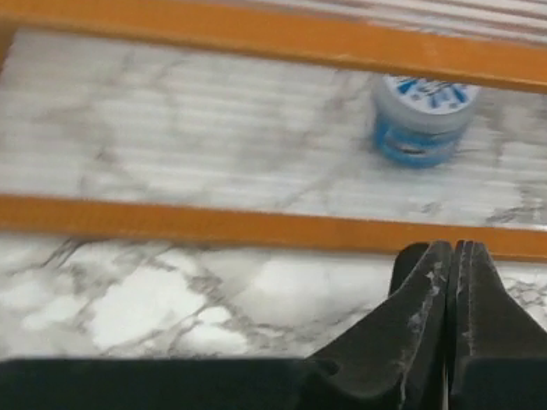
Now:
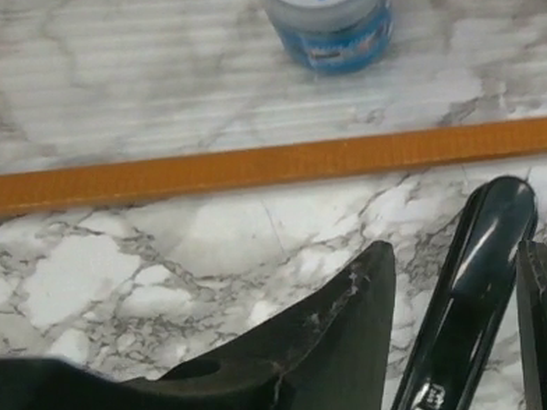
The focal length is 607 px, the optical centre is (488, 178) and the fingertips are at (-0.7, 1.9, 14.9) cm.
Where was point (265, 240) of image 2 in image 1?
[321, 300]
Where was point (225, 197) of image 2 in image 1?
[291, 255]
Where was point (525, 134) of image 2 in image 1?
out of view
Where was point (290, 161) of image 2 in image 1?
[363, 233]
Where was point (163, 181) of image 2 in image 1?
[251, 231]
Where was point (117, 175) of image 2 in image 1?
[211, 218]
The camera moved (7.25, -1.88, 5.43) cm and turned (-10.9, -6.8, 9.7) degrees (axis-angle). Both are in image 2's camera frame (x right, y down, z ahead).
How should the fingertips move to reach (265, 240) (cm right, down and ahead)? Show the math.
Match in image 1: (321, 300)
Lens distortion: small
Corrected for the turn = (321, 300) rotated by (10.9, 6.8, -9.7) degrees = (411, 201)
Disparity in x = 411 - 265 = 146 px
Pixels from centre = 411 - 488 = -77 px
Depth = (focal length * move right - pixels from centre * move ahead) / disparity = (607 * 7.25 - (-77) * 5.43) / 146 = (4400.75 - (-418.11)) / 146 = 4818.86 / 146 = 33.0 cm
Right of the camera = (x - centre x) * depth / focal length = (265 - 488) * 33.0 / 607 = -12.1 cm
Down from the camera = (y - centre y) * depth / focal length = (240 - 178) * 33.0 / 607 = 3.4 cm
Offset = (right, down, depth) - fingertips = (-12.1, 3.4, 33.0) - (-0.7, 1.9, 14.9) = (-11.4, 1.5, 18.1) cm
Would closing now pinch that exact spot? no
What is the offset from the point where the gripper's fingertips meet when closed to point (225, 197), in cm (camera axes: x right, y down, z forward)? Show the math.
Match in image 1: (291, 255)
Lens distortion: small
Corrected for the turn = (291, 255) rotated by (10.9, 6.8, -9.7) degrees = (375, 164)
Disparity in x = 375 - 225 = 150 px
Pixels from centre = 375 - 488 = -113 px
Depth = (focal length * move right - pixels from centre * move ahead) / disparity = (607 * 7.25 - (-113) * 5.43) / 150 = (4400.75 - (-613.59)) / 150 = 5014.34 / 150 = 33.4 cm
Right of the camera = (x - centre x) * depth / focal length = (225 - 488) * 33.4 / 607 = -14.5 cm
Down from the camera = (y - centre y) * depth / focal length = (197 - 178) * 33.4 / 607 = 1.0 cm
Offset = (right, down, depth) - fingertips = (-14.5, 1.0, 33.4) - (-0.7, 1.9, 14.9) = (-13.8, -0.9, 18.5) cm
Would closing now pinch that exact spot? no
